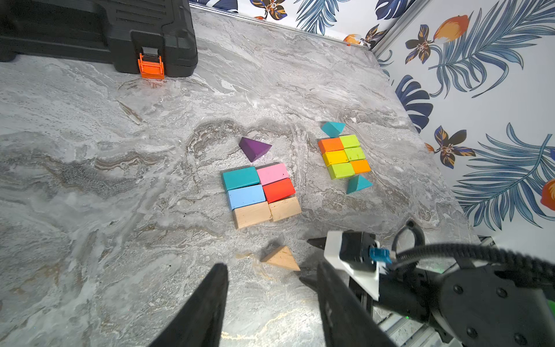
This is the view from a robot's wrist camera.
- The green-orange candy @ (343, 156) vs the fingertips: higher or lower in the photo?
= higher
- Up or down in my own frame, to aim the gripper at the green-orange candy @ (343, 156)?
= down
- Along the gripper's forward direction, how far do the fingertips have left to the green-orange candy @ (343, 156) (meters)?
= 0.345
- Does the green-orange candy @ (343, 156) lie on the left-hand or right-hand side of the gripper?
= right
